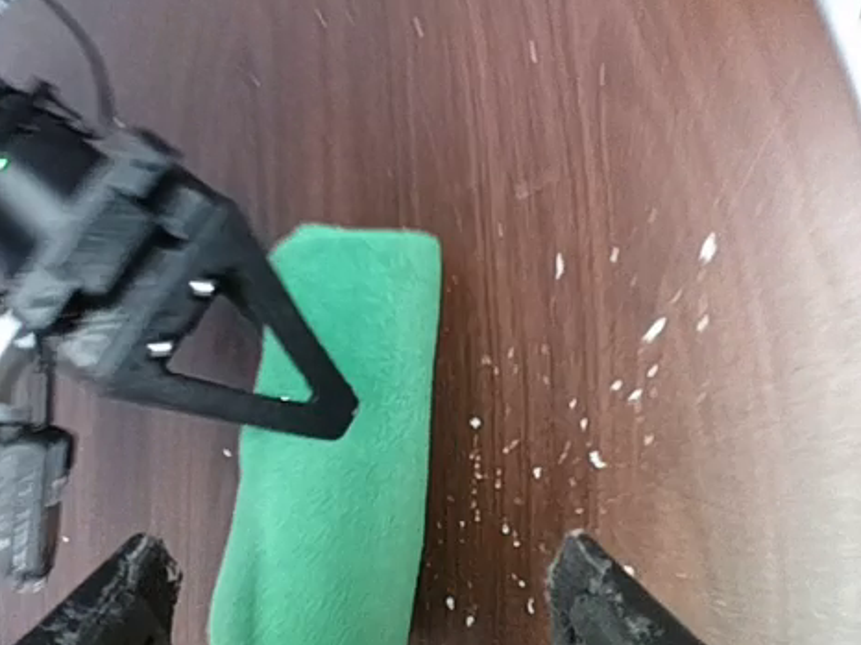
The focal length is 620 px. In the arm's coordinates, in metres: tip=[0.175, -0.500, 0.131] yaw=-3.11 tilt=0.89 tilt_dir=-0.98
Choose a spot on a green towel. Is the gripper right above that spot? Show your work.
Green towel: at (313, 597)
Where the gripper would land: (560, 498)
Error right in the picture ≈ -0.053 m
Error up in the picture ≈ -0.024 m
Picture right, in the arm's axes = (cos(yaw), sin(yaw)) = (cos(-3.11), sin(-3.11)) = (-1.000, -0.032)
Picture up, in the arm's axes = (-sin(yaw), cos(yaw)) = (0.032, -1.000)
Move = error right · picture right + error up · picture up = -0.053 · (-1.000, -0.032) + (-0.024) · (0.032, -1.000) = (0.052, 0.026) m
Target = tip + move = (0.175, -0.500) + (0.052, 0.026) = (0.227, -0.474) m
Length of the move = √(0.052² + 0.026²) = 0.058 m
Lined up (within 0.02 m)? 0.058 ≥ 0.02, so no
